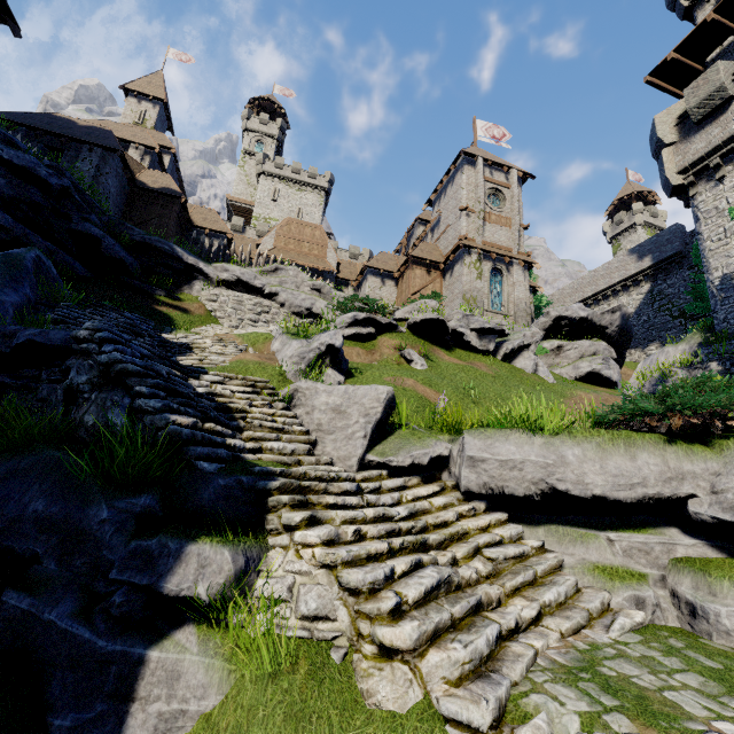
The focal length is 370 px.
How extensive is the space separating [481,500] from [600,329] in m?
22.2

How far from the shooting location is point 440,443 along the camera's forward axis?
6969 millimetres

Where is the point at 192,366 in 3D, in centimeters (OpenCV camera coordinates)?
(-414, -1, 868)

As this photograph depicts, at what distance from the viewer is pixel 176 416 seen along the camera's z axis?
5.10 meters

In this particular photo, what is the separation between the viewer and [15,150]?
42.3 ft

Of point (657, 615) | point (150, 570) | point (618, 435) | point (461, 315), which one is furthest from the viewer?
point (461, 315)

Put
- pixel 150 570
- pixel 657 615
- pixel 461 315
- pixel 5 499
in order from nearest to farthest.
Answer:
pixel 150 570, pixel 5 499, pixel 657 615, pixel 461 315

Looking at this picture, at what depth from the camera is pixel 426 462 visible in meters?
6.64

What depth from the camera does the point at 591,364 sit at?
2103 cm

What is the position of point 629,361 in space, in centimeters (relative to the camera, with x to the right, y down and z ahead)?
(2156, -42, 3019)

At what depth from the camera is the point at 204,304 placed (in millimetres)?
19000

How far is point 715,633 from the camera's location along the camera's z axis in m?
4.41

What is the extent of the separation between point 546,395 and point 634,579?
10016mm

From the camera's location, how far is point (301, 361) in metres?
10.1

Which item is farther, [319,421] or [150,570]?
[319,421]

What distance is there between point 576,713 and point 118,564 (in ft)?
13.2

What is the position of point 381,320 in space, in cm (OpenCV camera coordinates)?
(59, -190, 1501)

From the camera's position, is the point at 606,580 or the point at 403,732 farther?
the point at 606,580

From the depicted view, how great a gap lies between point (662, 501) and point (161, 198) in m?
30.6

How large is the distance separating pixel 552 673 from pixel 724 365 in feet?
49.6

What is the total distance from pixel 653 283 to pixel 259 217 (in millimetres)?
47397

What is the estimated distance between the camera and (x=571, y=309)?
2386 centimetres

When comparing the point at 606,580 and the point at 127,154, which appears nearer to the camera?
the point at 606,580
